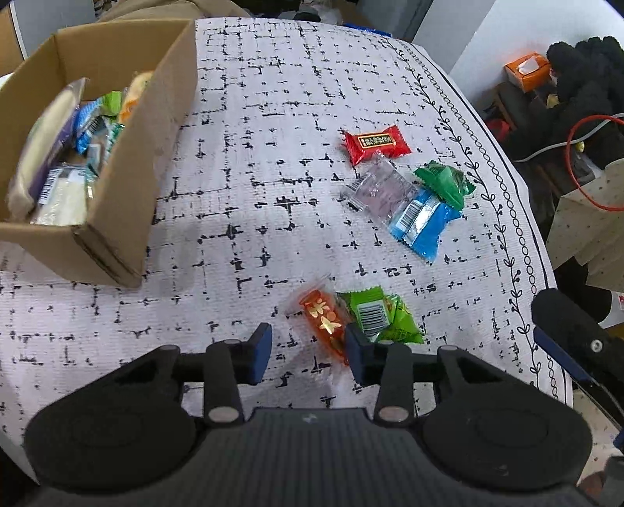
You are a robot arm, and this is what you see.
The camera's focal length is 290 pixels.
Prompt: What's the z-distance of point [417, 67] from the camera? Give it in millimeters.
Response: 342 mm

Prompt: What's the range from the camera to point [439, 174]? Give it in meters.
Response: 0.225 m

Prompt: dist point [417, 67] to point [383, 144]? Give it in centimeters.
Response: 23.0 cm

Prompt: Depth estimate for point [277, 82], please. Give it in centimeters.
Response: 27.2 cm

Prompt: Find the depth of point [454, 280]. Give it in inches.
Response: 8.8 in

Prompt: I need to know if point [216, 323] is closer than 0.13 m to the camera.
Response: no

